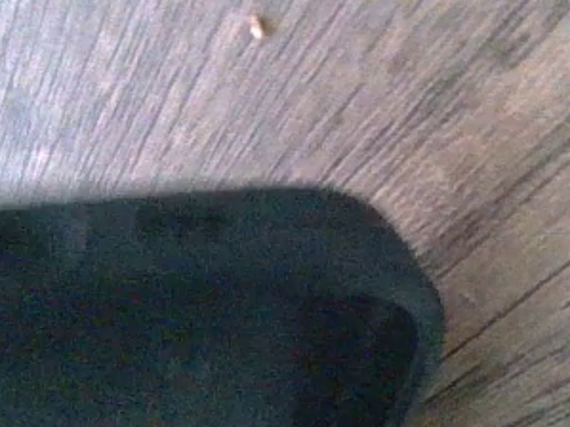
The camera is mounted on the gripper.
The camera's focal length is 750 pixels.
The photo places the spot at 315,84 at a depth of 0.073 m.
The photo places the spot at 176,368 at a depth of 0.103 m.
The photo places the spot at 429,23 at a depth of 0.064 m.
